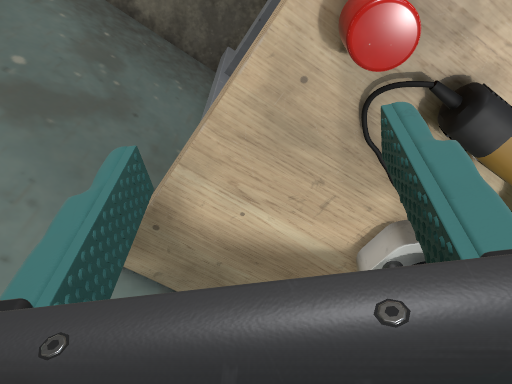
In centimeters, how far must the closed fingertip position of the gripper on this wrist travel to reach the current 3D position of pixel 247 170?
35.5

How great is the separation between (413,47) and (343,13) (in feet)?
0.24

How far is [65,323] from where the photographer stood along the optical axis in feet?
0.22

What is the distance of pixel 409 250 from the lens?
0.51 m

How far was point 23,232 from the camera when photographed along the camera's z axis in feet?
1.82

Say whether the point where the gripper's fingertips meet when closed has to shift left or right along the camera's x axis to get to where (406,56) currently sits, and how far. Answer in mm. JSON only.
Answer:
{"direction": "right", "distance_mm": 132}

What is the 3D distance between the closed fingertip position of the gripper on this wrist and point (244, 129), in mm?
329

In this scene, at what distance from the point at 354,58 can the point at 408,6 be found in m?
0.06

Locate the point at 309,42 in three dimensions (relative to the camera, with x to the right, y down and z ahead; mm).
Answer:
(53, -148, 420)

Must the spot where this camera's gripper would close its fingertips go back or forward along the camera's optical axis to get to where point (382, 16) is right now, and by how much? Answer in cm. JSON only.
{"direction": "forward", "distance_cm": 20.4}

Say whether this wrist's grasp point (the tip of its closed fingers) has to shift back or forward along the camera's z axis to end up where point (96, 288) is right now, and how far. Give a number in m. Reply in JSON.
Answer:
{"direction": "back", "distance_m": 0.040}

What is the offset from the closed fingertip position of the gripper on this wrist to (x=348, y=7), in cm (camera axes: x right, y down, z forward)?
(8.3, -15.2, 23.3)

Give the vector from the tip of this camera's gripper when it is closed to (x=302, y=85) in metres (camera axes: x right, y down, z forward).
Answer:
(0.048, -0.097, 0.293)

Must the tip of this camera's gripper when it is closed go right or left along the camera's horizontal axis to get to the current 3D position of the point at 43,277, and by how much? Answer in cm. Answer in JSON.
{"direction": "left", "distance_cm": 5.0}

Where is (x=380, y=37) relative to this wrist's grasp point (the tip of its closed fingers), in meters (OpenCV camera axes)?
(0.106, -0.118, 0.214)

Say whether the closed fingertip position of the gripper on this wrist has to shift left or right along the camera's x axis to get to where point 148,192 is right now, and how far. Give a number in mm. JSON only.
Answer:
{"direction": "left", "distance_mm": 41}

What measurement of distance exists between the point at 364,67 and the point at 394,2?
0.187 ft

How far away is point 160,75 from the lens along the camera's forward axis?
1113 millimetres

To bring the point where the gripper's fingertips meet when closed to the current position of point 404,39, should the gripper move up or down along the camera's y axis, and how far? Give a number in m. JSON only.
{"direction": "up", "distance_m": 0.116}

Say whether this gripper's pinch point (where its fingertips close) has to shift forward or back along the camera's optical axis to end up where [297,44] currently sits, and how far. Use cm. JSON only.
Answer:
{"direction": "forward", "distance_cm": 26.9}
